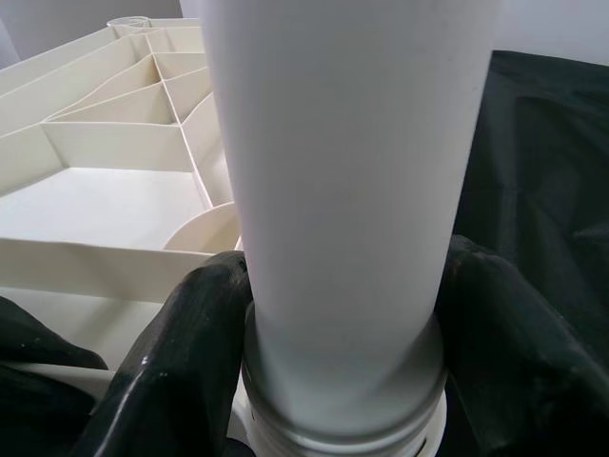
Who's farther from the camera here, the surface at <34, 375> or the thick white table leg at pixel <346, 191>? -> the surface at <34, 375>
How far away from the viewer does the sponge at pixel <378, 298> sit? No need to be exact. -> no sponge in view
